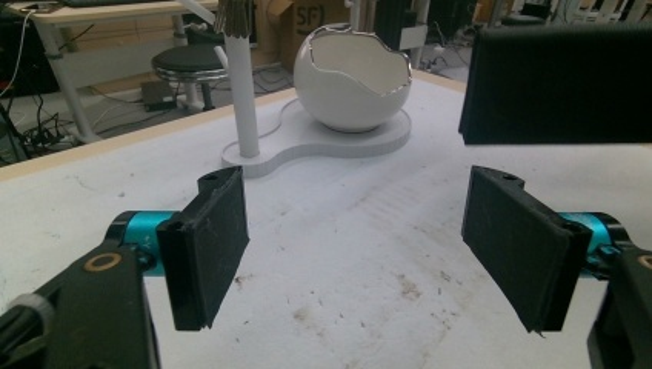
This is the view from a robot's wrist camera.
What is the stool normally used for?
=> A stool is normally used for sitting on.
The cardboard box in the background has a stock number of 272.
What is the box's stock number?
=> It's 272.
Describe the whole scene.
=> Two black gripper fingers with teal parts reach over a white tabletop marked with brownish smudges. Beyond them, a round white bowl-like object with a wavy silver rim sits on a curved white base with an upright post. The background shows a round dark stool, a desk, cables and a cardboard box.
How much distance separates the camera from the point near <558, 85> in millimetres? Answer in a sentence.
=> The camera is separated from the point near <558, 85> by 250 mm.
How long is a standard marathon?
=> A standard marathon is about 42.2 kilometres long.
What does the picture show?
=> It shows a robot gripper over a white table, facing a round white object with a silver wavy rim on a white base.
